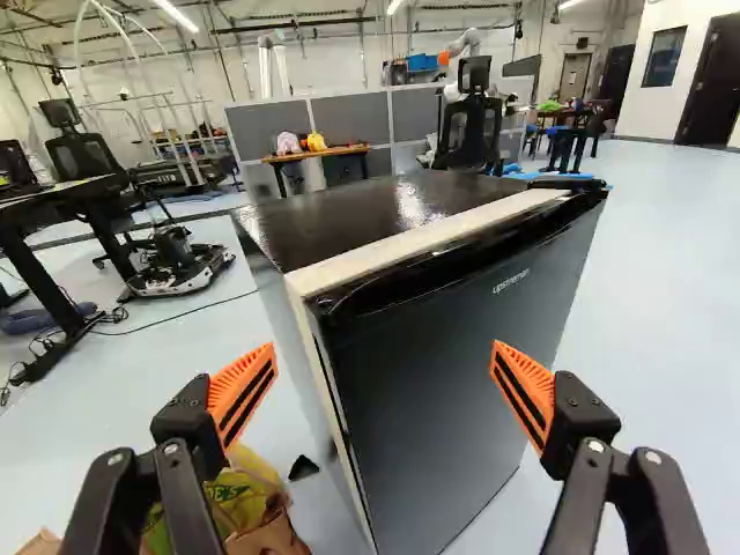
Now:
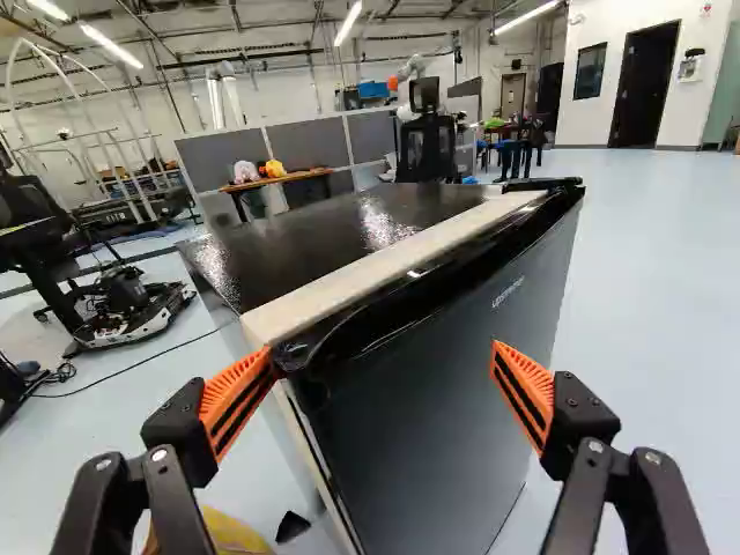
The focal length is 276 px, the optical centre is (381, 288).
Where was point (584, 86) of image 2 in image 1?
[656, 72]
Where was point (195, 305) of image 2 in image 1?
[235, 267]
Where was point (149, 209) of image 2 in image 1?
[197, 173]
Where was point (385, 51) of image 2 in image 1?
[440, 22]
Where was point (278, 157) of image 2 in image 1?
[319, 131]
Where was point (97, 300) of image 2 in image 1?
[149, 253]
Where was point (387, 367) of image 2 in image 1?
[395, 326]
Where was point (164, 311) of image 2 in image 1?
[207, 270]
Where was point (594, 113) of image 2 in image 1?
[663, 104]
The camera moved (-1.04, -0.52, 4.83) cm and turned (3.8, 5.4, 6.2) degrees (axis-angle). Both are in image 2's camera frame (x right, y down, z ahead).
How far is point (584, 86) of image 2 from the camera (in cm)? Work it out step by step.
In image 1: (656, 72)
Lens distortion: too large to triangulate
Estimated depth: about 572.7 cm
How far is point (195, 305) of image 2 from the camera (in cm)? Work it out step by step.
In image 1: (235, 267)
Lens distortion: small
With the camera's turn undone = (235, 267) rotated by (-3.8, -5.4, -6.2) degrees = (200, 303)
Shift in x = 200 - 195 = 5 px, too small to triangulate
Estimated depth: about 197.3 cm
